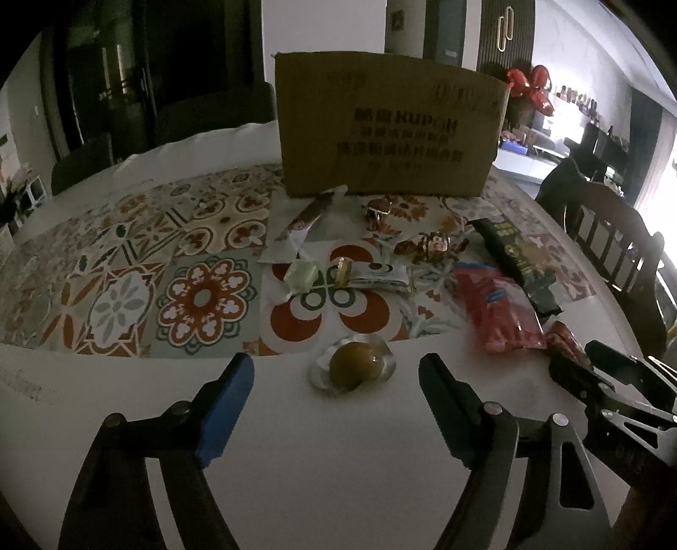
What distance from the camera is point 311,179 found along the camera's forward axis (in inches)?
9.52

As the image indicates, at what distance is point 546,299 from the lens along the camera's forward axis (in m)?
0.161

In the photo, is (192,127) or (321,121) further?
(192,127)

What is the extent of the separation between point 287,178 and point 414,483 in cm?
26.3

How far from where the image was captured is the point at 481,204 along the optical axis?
0.267 m

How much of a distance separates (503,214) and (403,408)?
262 millimetres

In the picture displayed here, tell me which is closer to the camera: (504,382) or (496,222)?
(504,382)

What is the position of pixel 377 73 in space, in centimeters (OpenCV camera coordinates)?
(3.5, -18.0, 16.2)

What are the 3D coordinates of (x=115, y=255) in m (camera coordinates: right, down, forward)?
(-0.244, -0.036, 0.210)

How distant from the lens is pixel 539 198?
1.229 ft

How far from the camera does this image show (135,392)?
0.399 ft

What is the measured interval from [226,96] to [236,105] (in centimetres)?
4.8

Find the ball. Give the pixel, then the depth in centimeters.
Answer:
(354,367), 12.8 centimeters

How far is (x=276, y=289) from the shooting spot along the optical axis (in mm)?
179

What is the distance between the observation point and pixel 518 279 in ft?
0.559

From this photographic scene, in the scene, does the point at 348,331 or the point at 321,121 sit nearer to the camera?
the point at 348,331

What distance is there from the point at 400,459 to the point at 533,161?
9.065ft

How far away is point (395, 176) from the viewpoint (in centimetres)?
24.6
